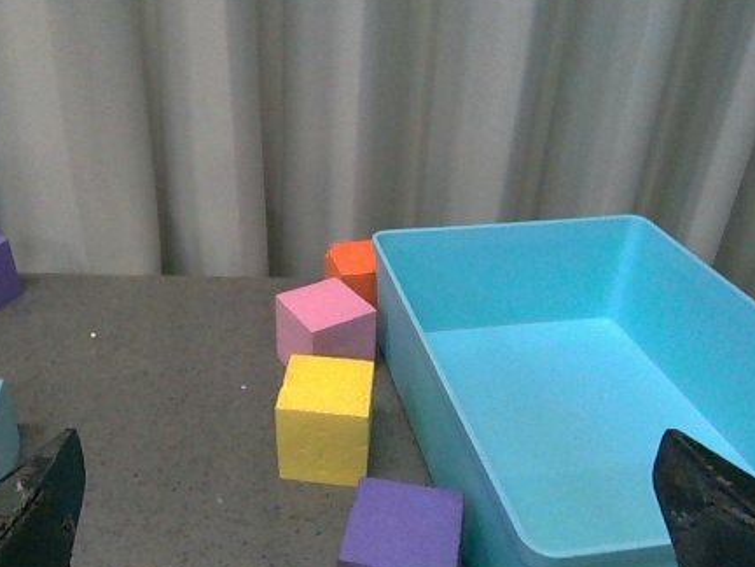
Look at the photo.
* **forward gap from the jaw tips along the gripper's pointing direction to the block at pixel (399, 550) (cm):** 16.3
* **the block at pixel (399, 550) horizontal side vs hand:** right
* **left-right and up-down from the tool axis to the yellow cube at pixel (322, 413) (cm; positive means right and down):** 0.6, 21.6
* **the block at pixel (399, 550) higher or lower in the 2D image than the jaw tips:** lower
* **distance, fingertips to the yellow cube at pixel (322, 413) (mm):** 343
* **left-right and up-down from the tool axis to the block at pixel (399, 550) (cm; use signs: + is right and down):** 4.3, 21.9
